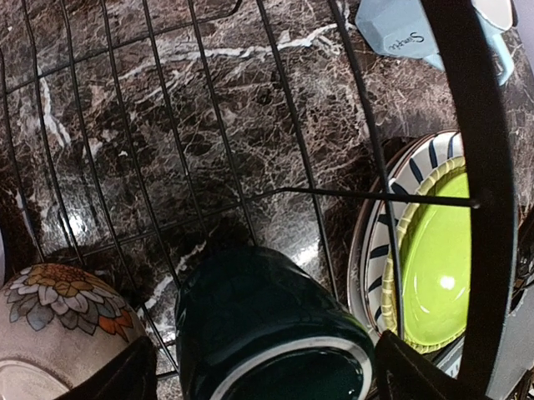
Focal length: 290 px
Q1. As the gripper's camera sees it, which way, up or down, to aim at the light blue mug at (400, 25)? Tell me briefly.
A1. In the picture, up.

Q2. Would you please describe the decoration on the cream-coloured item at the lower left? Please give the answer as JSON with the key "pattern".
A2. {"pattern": "a large flower with layered petals in grey, brown and orange tones"}

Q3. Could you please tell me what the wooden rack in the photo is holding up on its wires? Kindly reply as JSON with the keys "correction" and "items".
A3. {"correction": "The rack is not wooden; it appears to be made of dark metal wire.", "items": ["dishes"]}

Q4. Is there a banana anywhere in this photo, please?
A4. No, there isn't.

